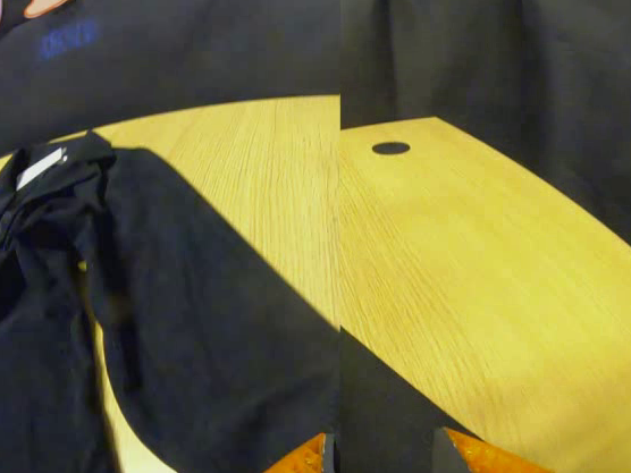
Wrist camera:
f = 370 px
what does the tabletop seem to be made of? it looks like wood, or something with a wood-grain finish.
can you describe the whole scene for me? a piece of black fabric, probably clothing, is spread over a light wooden table, bunched up on the left side. dark material fills the background, and there's a dark oval spot on the tabletop. two orange gripper fingertips poke in at the bottom, and the view has a visible seam down the middle.
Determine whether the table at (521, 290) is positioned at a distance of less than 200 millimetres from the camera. no
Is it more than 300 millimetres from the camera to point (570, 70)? yes
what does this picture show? it shows black cloth lying on a yellowish wood-grain table, with orange gripper tips at the bottom edge.
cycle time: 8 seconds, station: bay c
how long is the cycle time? the cycle time is 8 seconds.
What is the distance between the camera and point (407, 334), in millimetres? approximately 227 millimetres
